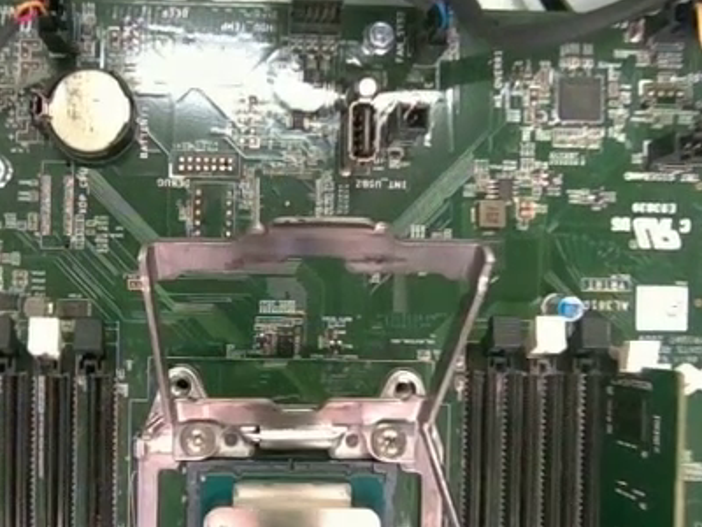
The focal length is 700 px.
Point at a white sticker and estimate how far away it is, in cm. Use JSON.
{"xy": [659, 304], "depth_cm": 17.9}
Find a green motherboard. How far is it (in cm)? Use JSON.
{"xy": [151, 206], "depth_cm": 17.6}
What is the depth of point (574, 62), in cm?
17.8
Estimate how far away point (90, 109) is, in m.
0.169
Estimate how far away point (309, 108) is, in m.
0.176
